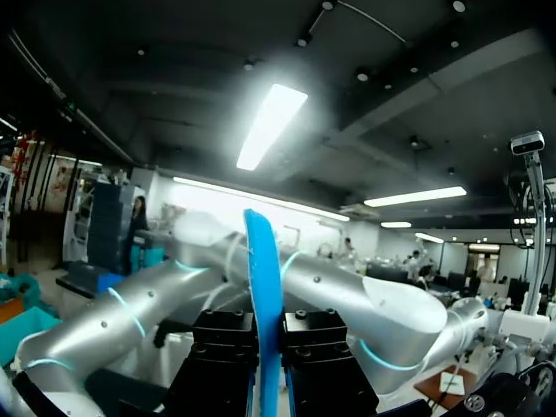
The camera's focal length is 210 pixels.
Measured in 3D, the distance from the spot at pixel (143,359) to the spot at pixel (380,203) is 442 centimeters.
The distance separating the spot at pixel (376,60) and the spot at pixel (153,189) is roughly 599 centimeters.
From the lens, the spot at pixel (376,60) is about 157 centimeters away.
